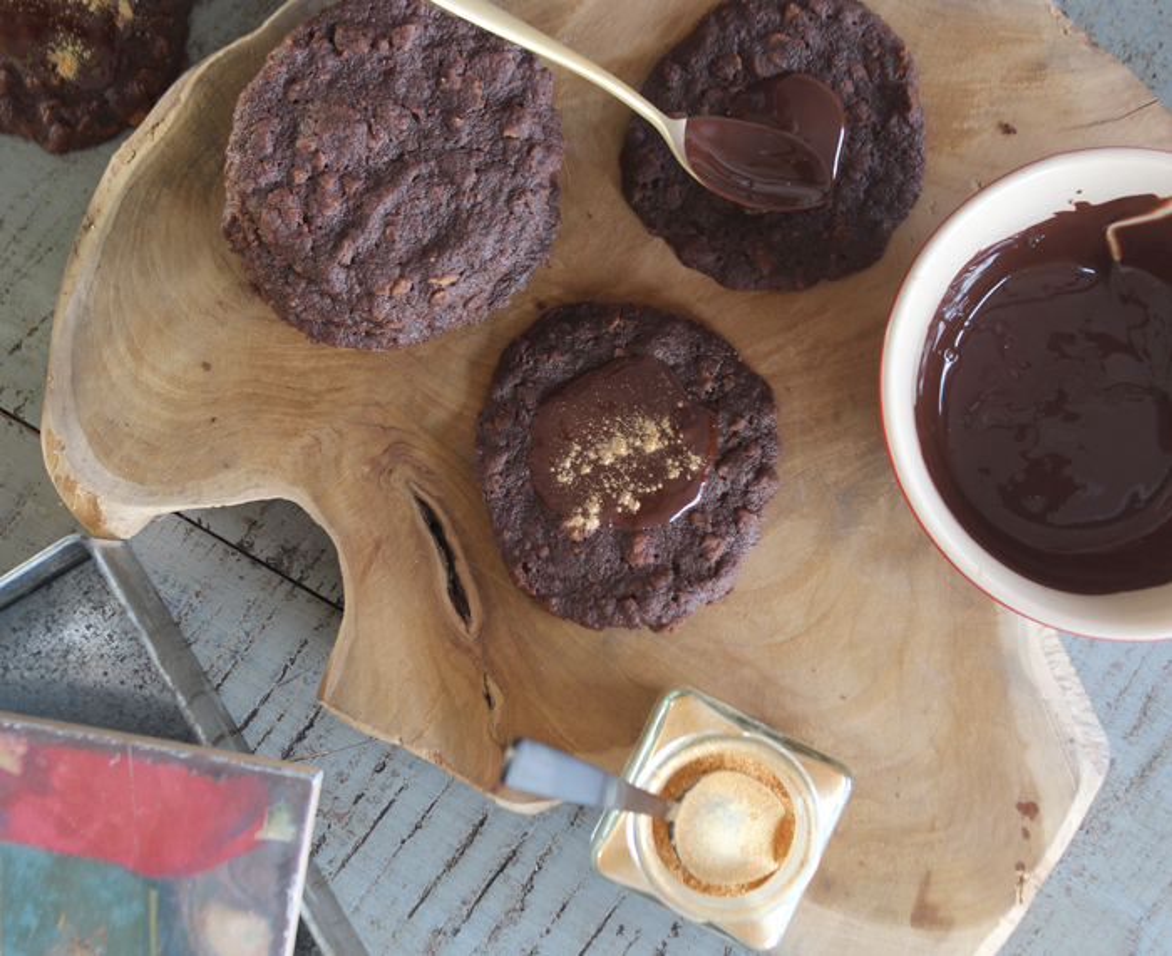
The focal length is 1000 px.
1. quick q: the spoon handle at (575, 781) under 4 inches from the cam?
No
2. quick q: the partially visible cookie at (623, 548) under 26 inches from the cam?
Yes
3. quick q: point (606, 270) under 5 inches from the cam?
No
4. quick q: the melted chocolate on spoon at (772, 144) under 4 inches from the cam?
No
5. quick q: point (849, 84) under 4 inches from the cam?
No
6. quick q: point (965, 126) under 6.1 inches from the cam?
No
